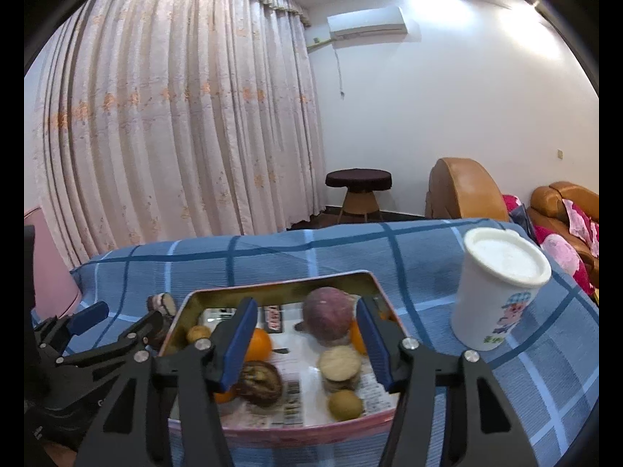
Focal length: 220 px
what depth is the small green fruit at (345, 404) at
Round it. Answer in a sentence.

In camera coordinates, the small green fruit at (345, 404) has a depth of 5 inches.

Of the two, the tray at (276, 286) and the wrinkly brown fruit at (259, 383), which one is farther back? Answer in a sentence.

Of the tray at (276, 286) and the wrinkly brown fruit at (259, 383), the one farther from the camera is the tray.

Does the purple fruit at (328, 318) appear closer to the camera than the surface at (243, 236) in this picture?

yes

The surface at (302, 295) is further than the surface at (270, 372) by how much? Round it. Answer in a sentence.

From the camera, the surface at (302, 295) is more distant than the surface at (270, 372) by 3 inches.

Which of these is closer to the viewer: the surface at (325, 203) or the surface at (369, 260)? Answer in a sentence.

Comparing the surface at (325, 203) and the surface at (369, 260), the smaller distance from the camera belongs to the surface at (369, 260).

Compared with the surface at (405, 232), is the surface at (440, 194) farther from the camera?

yes

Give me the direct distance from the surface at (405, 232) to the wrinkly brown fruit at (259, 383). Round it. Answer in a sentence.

Between the surface at (405, 232) and the wrinkly brown fruit at (259, 383), the distance is 9 inches.

